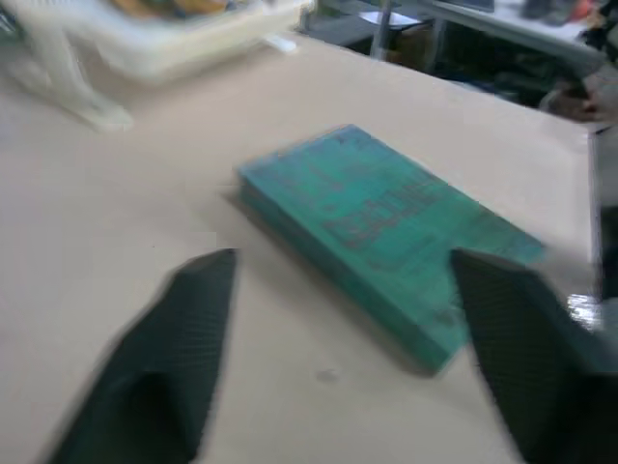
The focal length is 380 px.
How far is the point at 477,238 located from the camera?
350 millimetres

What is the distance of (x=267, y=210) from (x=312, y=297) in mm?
101

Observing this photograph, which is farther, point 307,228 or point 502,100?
point 502,100

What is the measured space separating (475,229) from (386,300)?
5.21 inches

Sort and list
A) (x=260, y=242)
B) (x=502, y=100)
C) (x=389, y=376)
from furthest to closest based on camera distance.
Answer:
(x=502, y=100) > (x=260, y=242) > (x=389, y=376)

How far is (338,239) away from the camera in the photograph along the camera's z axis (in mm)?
328

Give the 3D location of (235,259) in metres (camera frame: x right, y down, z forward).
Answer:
(-0.021, 0.007, 0.106)

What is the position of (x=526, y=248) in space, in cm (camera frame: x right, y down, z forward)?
(19.7, 1.4, 34.4)

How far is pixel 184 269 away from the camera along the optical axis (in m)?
0.083

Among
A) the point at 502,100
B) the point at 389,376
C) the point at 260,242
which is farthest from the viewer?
the point at 502,100

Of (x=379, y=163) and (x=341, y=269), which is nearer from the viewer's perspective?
(x=341, y=269)

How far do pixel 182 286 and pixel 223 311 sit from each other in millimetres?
17

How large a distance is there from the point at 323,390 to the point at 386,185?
218 millimetres

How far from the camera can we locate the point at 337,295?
1.036ft

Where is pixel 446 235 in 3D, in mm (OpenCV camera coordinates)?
(125, 1, 348)

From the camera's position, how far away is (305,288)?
1.039ft

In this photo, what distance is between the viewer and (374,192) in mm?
380

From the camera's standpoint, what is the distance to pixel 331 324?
294 mm

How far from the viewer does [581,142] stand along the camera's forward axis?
0.573 meters

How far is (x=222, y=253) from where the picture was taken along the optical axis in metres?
0.100

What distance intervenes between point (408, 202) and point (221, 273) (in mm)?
311

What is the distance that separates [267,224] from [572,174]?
41.1cm

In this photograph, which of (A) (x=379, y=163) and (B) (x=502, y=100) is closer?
(A) (x=379, y=163)
